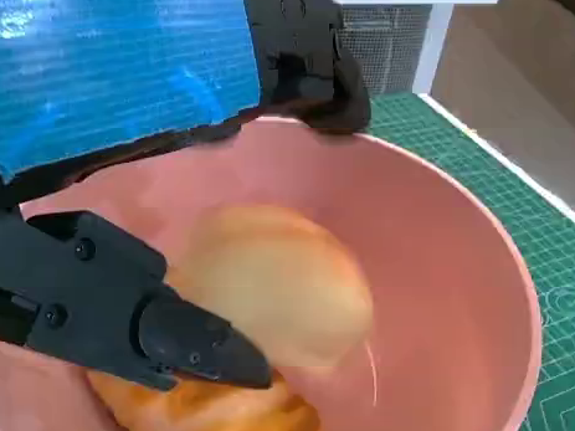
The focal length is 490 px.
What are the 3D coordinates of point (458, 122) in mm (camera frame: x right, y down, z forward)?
(158, -85, 461)

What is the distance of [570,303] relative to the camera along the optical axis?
11.78 inches

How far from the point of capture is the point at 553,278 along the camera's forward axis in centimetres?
31.5

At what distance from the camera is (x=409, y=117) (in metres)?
0.462

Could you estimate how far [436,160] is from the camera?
0.408 m

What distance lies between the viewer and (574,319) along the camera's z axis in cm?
29.0

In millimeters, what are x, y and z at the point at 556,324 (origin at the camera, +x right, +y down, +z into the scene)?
(158, 64, 286)

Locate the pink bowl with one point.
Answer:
(461, 322)

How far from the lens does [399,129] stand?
0.443m

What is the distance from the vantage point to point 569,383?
0.840ft

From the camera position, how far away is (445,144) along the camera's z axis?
429 mm
